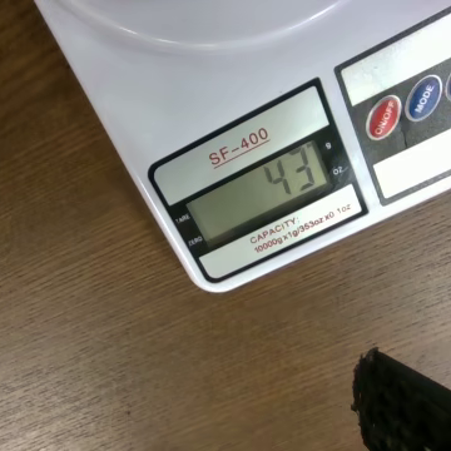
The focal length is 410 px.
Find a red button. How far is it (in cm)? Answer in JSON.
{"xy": [385, 114], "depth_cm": 14.4}
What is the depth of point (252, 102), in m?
0.142
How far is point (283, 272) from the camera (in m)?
0.182
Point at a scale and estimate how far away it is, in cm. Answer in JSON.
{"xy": [301, 113], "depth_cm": 14.3}
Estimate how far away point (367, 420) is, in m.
0.094
